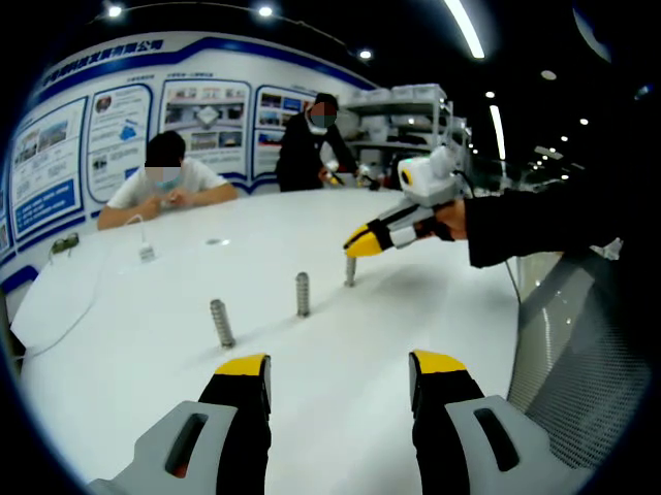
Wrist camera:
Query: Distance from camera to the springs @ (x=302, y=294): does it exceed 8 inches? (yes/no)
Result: Yes
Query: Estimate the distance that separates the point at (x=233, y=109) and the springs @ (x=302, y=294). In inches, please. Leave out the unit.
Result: 89.0
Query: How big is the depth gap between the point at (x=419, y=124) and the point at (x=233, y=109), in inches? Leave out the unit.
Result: 64.0
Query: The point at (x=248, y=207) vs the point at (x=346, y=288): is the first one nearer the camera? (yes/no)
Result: No
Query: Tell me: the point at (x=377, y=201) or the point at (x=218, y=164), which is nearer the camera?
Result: point at (x=377, y=201)
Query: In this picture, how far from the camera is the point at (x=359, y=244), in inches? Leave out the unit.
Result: 11.5
